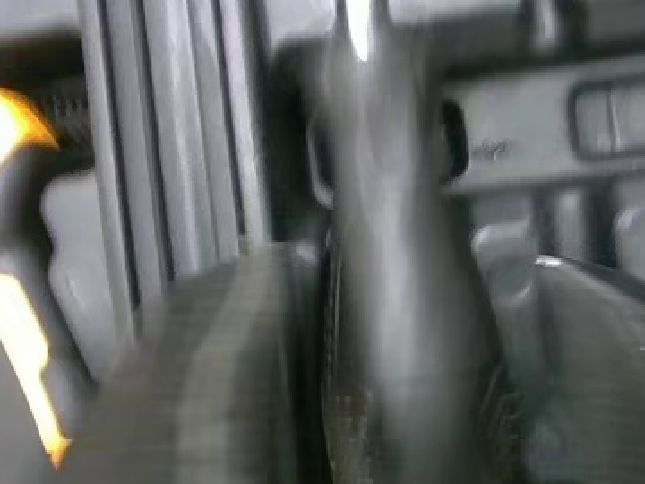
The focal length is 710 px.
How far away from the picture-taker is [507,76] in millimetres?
112

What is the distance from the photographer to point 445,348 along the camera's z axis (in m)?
0.08

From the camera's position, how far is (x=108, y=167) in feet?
0.36

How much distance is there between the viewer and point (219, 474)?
0.06 m

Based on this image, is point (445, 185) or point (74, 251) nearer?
point (445, 185)

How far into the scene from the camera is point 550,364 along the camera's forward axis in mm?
93

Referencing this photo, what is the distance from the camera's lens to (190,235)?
0.11 metres

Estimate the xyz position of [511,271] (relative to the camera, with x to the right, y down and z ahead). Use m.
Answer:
(0.031, 0.005, 0.112)

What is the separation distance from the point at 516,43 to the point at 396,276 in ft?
0.16

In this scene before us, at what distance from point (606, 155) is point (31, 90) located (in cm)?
9.7

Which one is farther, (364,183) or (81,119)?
(81,119)

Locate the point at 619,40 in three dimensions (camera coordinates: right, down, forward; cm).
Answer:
(4.6, -3.2, 10.5)

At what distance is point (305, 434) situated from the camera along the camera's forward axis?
0.09m

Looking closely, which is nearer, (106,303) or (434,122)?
(434,122)

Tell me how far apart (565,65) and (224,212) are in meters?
0.06

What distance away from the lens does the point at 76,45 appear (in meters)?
0.12

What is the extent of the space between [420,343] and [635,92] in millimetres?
60

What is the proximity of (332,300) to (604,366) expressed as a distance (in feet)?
0.11

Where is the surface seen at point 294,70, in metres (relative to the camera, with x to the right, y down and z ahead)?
(-0.004, -0.027, 0.111)

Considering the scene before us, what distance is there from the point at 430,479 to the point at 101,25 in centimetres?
8.3

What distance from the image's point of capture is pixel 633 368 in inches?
2.59
